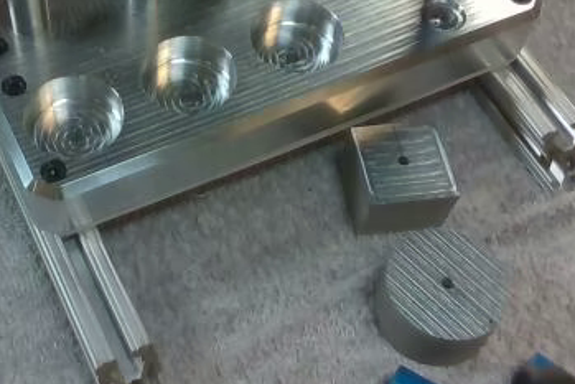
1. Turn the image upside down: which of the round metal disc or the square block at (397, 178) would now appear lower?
the square block
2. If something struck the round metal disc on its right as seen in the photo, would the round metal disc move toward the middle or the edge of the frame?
the middle
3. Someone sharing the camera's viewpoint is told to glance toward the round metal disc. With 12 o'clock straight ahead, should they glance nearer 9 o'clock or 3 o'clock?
3 o'clock
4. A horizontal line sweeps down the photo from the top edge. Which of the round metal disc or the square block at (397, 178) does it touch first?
the square block
